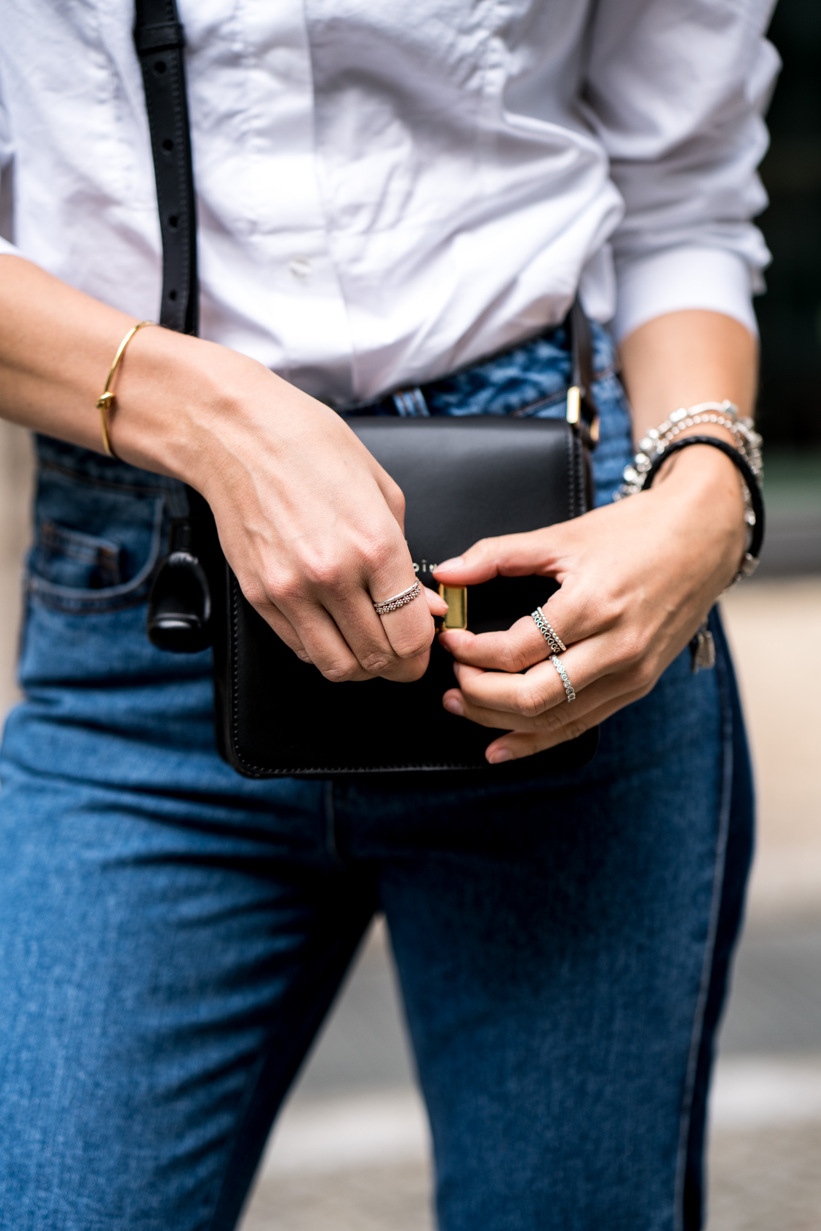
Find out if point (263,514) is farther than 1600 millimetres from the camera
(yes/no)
no

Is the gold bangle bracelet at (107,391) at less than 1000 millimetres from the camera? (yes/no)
yes

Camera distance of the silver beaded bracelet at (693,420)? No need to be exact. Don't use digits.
seven hundred ninety-two millimetres

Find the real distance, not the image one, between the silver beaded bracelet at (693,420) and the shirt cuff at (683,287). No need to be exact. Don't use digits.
ninety-one millimetres

